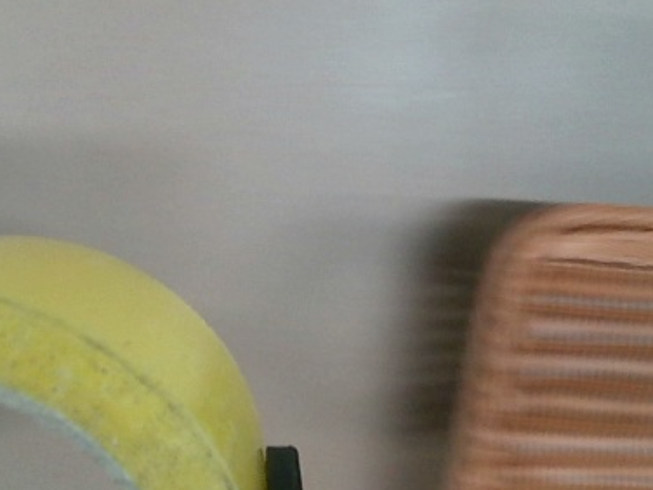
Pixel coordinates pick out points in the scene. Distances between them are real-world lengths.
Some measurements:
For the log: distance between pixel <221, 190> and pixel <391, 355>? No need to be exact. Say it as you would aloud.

twelve centimetres

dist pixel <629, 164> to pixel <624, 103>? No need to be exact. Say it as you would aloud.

three centimetres

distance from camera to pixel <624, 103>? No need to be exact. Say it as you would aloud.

thirty-four centimetres

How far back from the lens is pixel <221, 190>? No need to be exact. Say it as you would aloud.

thirty-one centimetres

